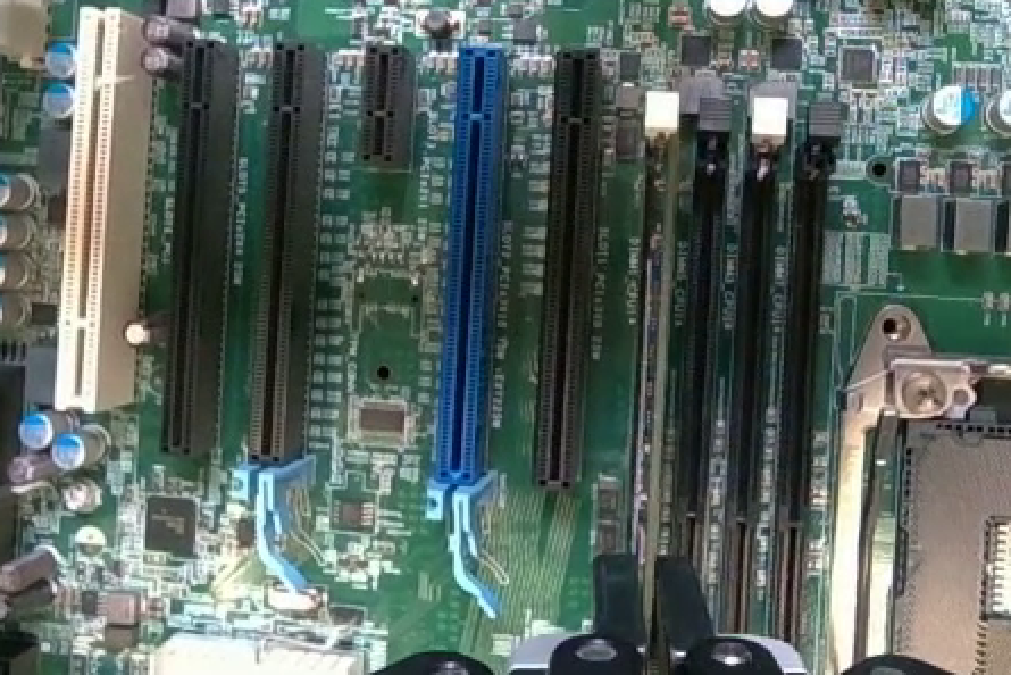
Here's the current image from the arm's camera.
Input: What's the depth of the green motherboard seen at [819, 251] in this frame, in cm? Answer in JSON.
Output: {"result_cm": 18.3}
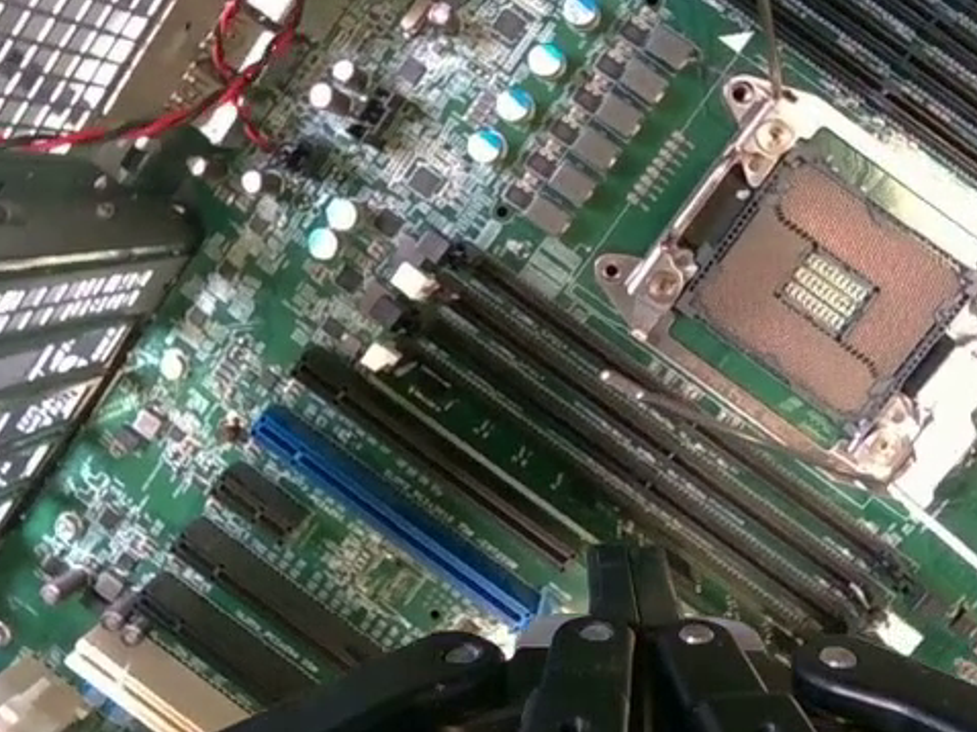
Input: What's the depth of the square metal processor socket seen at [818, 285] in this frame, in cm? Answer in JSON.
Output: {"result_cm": 20.6}
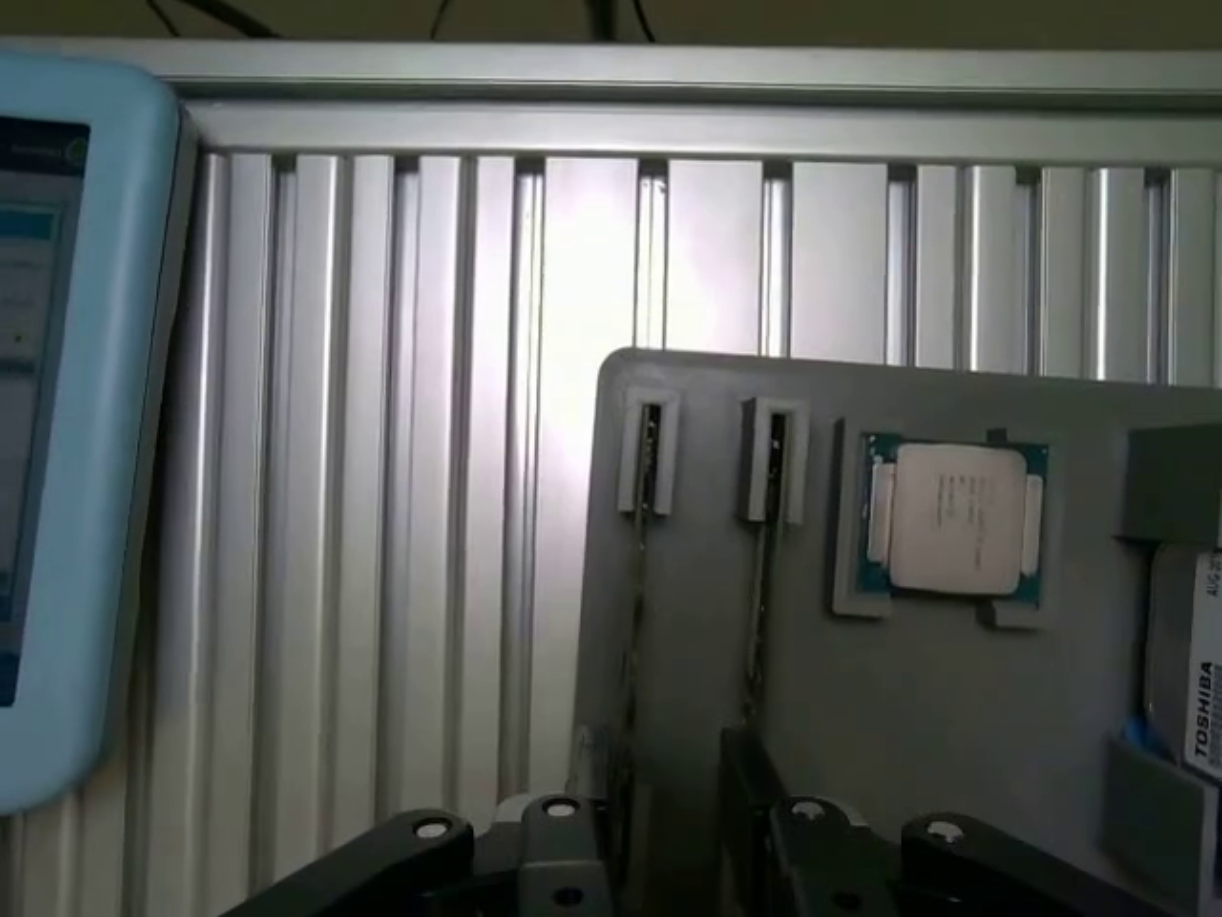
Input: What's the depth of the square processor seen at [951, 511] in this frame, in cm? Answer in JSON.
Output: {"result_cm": 21.4}
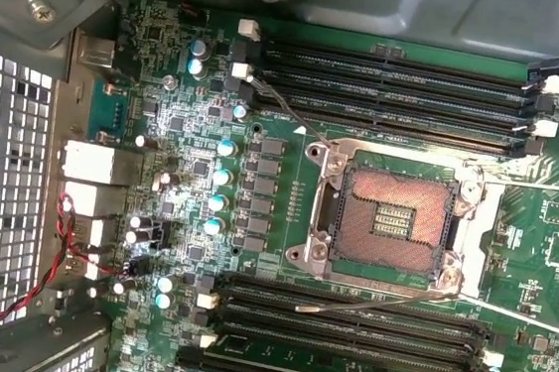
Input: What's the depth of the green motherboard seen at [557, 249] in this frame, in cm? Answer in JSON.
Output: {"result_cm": 20.5}
